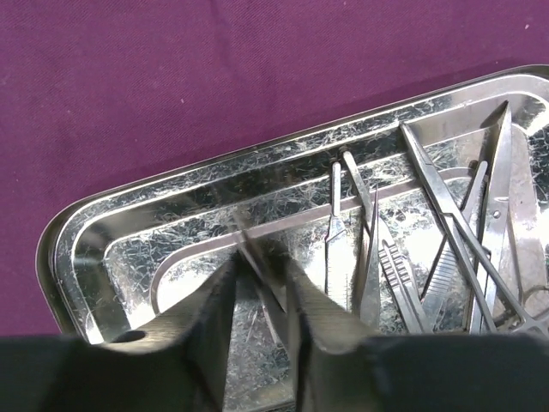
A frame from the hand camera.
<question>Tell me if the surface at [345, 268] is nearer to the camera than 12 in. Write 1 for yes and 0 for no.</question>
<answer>1</answer>
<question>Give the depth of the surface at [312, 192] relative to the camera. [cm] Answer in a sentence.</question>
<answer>In this image, the depth of the surface at [312, 192] is roughly 14.9 cm.</answer>
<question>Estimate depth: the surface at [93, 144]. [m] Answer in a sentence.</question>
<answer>The distance from the camera to the surface at [93, 144] is 0.143 m.</answer>
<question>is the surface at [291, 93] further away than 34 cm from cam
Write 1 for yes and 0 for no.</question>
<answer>0</answer>
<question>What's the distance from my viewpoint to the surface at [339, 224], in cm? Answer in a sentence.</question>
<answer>The range from the camera to the surface at [339, 224] is 15.2 cm.</answer>
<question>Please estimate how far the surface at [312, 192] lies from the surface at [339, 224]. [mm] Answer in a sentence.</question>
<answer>Between the surface at [312, 192] and the surface at [339, 224], the distance is 19 mm.</answer>
